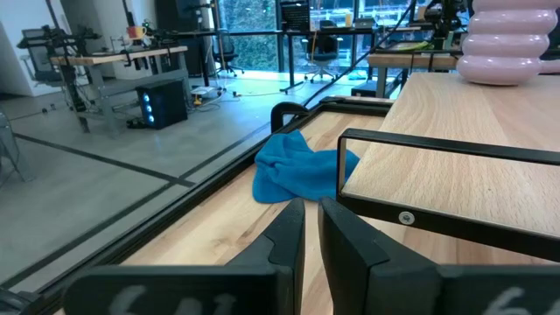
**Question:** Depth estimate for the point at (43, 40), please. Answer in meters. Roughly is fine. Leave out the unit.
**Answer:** 3.15

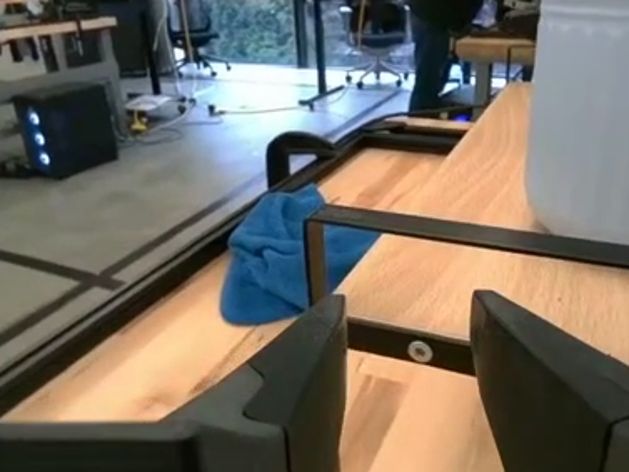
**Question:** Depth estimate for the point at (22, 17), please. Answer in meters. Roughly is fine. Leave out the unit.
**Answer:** 3.24

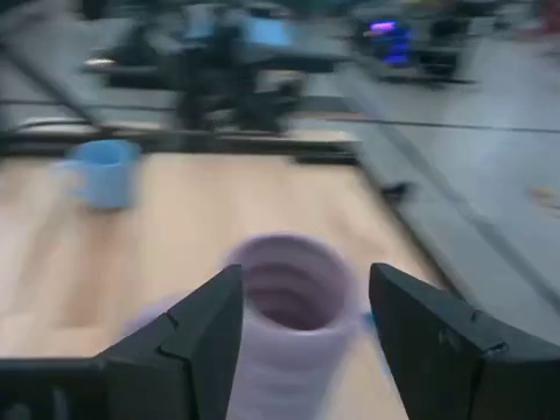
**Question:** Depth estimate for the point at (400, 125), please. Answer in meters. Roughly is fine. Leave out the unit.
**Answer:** 3.66

